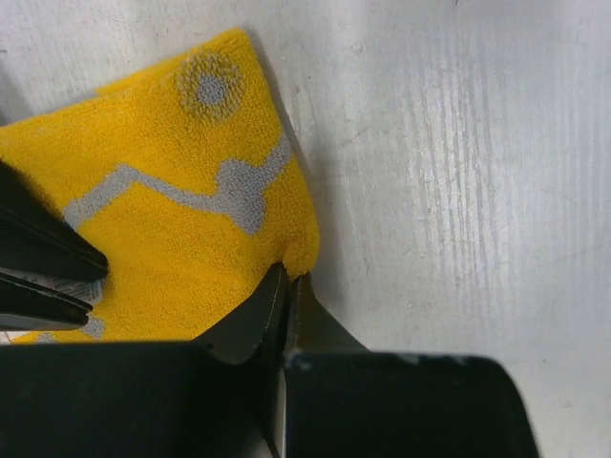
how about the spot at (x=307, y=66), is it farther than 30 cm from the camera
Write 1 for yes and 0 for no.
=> 0
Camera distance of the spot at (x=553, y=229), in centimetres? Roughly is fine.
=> 14 cm
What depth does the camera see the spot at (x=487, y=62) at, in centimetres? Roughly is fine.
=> 12 cm
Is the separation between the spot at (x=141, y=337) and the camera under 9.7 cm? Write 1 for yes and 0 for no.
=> 0
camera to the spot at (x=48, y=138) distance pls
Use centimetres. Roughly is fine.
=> 14 cm
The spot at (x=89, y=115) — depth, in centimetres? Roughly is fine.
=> 13 cm
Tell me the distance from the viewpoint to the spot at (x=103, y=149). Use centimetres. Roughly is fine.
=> 13 cm
